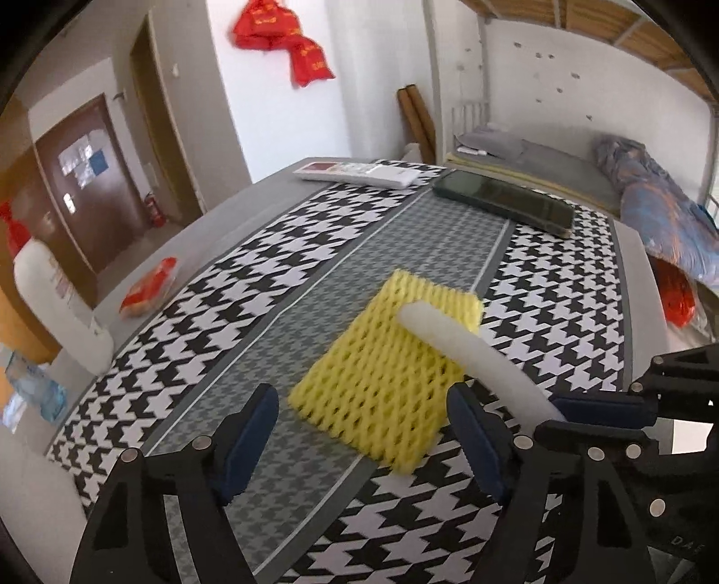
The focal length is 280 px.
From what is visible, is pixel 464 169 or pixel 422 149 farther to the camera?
pixel 422 149

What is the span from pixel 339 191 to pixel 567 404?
0.33m

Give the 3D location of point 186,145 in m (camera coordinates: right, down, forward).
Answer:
(-1.115, -1.063, 1.259)

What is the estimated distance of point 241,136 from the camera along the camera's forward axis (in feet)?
3.13

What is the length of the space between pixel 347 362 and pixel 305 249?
0.452ft

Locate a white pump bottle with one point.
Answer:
[54,292]

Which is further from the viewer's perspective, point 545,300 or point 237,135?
point 237,135

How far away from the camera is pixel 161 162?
1671 millimetres

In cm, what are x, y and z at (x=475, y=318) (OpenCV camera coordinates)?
(6.9, 0.3, 15.7)

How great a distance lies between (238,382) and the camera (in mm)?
157

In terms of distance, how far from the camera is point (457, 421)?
3.82 inches

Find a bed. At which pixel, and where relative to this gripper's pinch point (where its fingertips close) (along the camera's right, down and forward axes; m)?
[562,171], offset (1.047, -0.772, 0.887)

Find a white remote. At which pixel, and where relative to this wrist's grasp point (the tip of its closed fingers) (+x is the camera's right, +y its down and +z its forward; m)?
(355, 173), offset (-0.007, -0.212, 0.191)

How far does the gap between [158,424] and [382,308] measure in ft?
0.56

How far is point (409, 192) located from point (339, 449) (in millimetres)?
284

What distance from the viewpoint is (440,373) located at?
13.6 cm

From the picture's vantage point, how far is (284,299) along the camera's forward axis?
20.2cm

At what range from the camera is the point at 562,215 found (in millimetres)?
223

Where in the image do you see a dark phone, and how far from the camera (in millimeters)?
[503,202], 246 millimeters

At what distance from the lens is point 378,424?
0.406 ft

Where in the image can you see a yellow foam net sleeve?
(382, 360)

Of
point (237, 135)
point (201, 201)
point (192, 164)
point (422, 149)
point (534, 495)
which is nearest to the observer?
point (534, 495)

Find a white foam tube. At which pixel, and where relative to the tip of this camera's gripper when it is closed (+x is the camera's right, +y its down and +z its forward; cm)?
[450, 342], offset (4.5, -2.0, 0.3)
